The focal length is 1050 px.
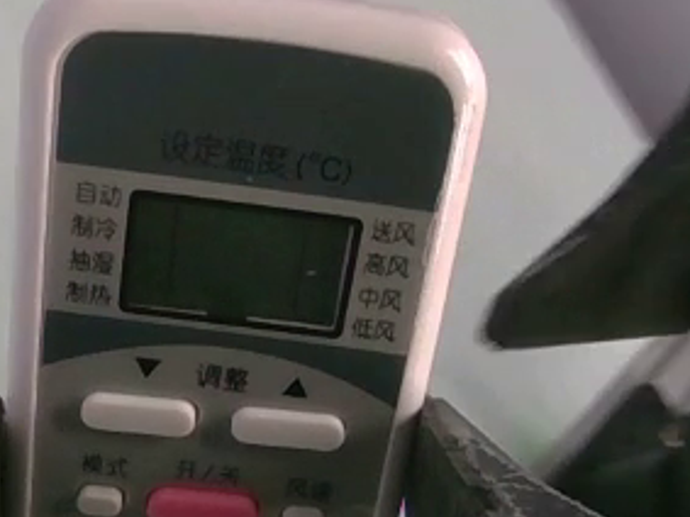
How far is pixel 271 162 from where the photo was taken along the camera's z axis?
12.6 cm

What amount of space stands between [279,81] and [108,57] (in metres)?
0.020

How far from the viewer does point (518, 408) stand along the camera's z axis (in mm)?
615

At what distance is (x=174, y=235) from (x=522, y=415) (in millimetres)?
512

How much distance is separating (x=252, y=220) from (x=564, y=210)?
1.920 feet

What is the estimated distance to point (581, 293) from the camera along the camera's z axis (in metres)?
0.258

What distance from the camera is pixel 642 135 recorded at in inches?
30.38

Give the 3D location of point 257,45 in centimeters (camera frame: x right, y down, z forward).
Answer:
(-1.0, -2.5, 12.2)

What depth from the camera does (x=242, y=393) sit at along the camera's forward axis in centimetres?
13.3

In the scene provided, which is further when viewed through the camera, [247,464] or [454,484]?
[247,464]

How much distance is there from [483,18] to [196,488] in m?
0.611

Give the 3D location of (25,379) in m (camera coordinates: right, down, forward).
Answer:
(-0.041, 0.015, 0.129)

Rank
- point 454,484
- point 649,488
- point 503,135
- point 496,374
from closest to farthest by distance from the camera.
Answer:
point 454,484
point 649,488
point 496,374
point 503,135

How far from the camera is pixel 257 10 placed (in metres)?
0.122

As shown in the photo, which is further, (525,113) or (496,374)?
(525,113)

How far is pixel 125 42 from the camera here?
12.0 cm

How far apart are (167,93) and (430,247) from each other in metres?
0.037

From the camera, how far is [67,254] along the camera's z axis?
0.126 meters

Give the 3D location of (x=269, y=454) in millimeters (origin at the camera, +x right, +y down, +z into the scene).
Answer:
(-10, 26, 136)

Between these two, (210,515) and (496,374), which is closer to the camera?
(210,515)

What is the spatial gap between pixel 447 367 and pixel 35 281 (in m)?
0.478

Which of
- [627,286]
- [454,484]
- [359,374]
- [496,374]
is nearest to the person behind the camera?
[454,484]

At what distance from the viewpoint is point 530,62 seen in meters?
0.720
